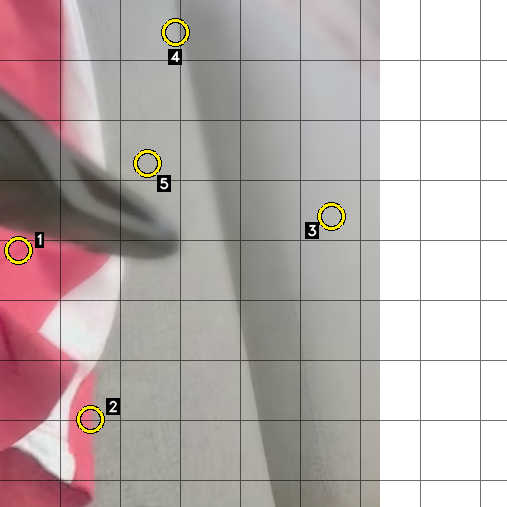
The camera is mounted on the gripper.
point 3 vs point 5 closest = point 5
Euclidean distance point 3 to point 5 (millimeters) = 310
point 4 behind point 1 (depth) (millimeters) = 195
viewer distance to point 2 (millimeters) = 246
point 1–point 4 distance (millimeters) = 243
